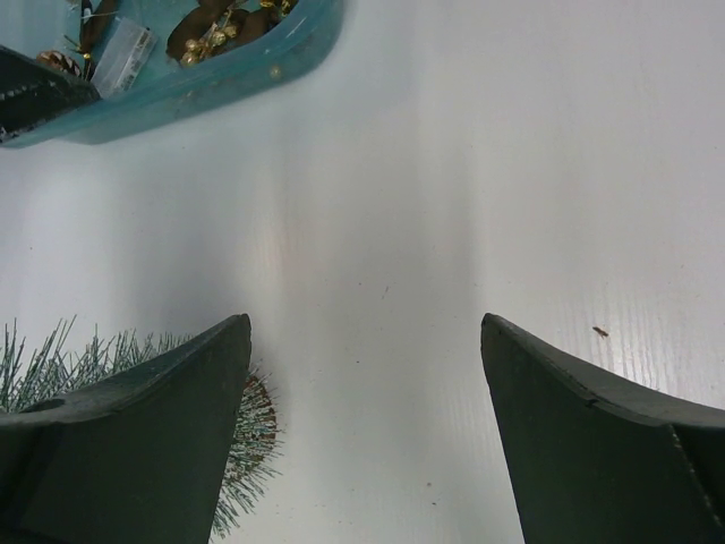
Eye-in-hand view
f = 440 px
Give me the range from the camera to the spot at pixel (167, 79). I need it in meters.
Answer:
0.333 meters
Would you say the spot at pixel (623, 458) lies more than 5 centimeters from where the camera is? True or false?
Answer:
true
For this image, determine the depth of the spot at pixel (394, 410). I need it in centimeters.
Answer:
31.9 centimeters
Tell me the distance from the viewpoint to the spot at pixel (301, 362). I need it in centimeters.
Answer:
34.6 centimeters
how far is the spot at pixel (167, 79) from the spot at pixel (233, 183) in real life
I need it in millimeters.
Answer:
93 millimeters
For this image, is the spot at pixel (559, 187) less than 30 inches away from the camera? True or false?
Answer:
true
